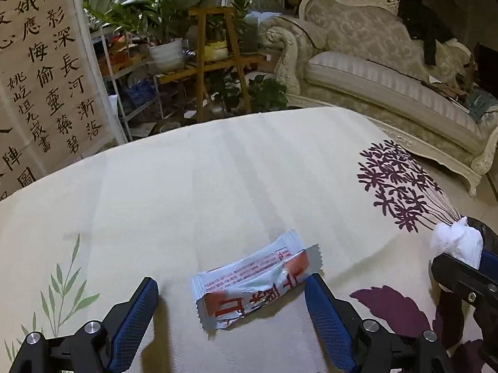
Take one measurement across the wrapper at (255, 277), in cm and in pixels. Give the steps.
Actual span ≈ 2.7 cm
Opposite edges: (246, 257), (268, 303)
Span in pixels = sqrt((268 - 246)^2 + (303 - 257)^2) = 51 px
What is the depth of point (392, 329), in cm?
9.6
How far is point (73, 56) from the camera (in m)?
0.477
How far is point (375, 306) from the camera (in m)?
0.107
